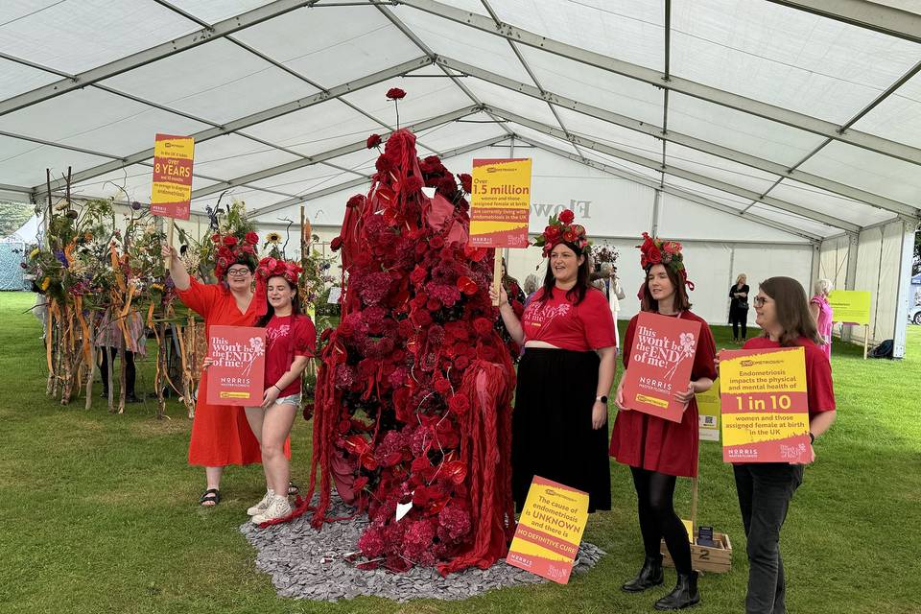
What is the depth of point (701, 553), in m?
3.266
